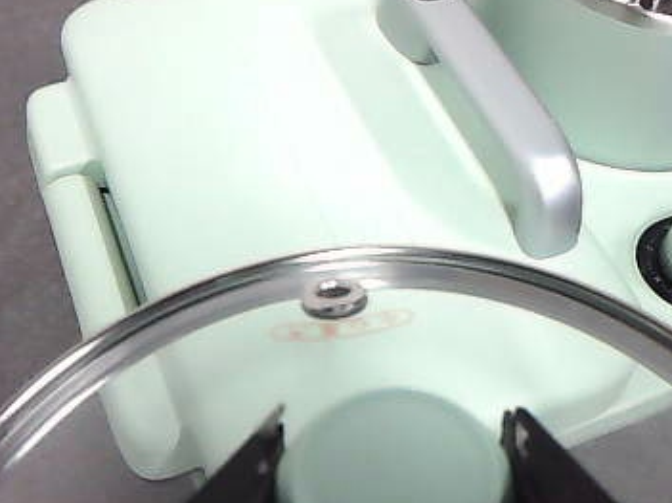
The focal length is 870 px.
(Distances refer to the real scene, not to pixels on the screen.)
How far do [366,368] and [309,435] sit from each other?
0.080 meters

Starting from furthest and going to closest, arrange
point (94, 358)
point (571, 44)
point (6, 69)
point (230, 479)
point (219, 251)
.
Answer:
point (6, 69)
point (571, 44)
point (219, 251)
point (94, 358)
point (230, 479)

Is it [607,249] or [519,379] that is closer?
[519,379]

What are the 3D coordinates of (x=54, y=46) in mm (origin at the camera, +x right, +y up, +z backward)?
(-160, 117, -509)

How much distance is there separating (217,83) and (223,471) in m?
0.290

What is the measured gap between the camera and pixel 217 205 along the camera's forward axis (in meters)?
0.336

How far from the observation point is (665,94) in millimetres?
347

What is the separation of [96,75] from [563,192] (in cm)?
20.3

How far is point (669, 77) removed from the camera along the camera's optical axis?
33.9 centimetres

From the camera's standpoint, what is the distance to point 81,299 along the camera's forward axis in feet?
1.098

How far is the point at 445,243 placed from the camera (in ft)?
1.072

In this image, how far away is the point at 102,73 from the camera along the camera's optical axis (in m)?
0.376

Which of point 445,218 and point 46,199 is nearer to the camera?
point 445,218

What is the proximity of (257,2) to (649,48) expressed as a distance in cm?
17.9

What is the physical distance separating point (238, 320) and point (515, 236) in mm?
168

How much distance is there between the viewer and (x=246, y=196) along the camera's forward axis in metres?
0.339

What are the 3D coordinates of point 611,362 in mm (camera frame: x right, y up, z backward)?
(59, -24, -182)

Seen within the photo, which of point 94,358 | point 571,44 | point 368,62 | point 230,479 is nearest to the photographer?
point 230,479

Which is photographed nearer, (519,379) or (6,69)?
(519,379)

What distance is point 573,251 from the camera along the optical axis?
32.4 centimetres

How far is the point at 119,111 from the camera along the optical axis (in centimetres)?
36.4

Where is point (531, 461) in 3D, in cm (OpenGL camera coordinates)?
(2.3, -2.5, -10.1)

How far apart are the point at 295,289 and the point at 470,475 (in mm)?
88
